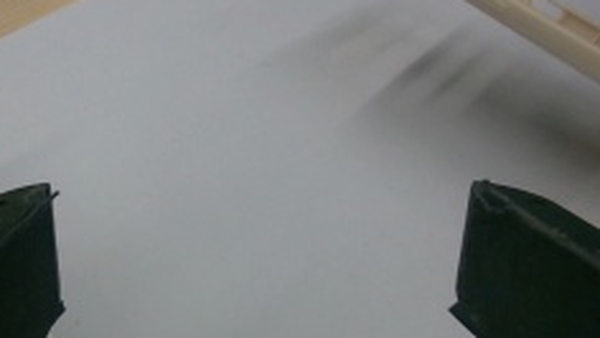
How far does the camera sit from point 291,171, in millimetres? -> 291 millimetres
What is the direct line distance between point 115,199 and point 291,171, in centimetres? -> 9.2 centimetres
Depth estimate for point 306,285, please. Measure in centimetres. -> 24.4 centimetres
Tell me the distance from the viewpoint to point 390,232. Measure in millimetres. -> 267 millimetres
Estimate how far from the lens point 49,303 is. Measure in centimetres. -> 8.9 centimetres
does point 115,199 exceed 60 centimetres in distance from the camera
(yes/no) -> no
